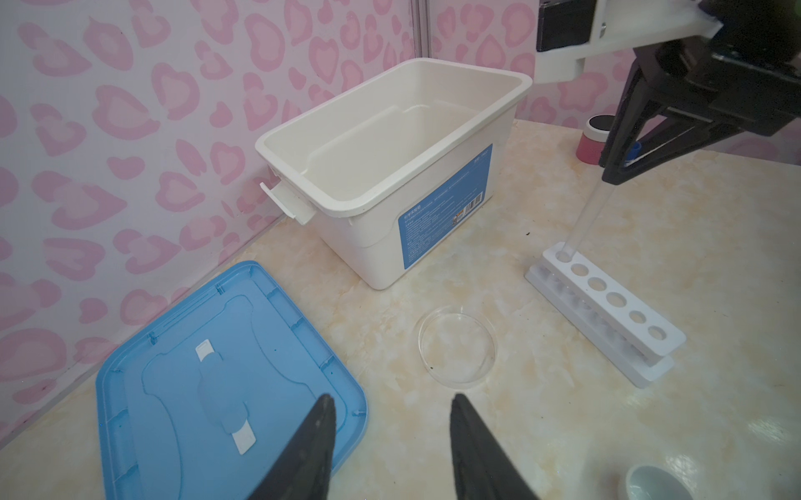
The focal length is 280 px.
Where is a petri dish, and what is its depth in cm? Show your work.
Position in the image: (457, 344)
Edges: (420, 354), (495, 339)
Size in the image = sqrt((495 - 420)**2 + (354 - 339)**2) = 76 px
Actual size ~ 9.2 cm
Distance from the camera = focal length * actual size / size in the image = 280 * 9.2 / 76 = 33.9 cm
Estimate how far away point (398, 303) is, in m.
0.388
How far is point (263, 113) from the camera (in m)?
0.496
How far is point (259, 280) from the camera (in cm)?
45.1
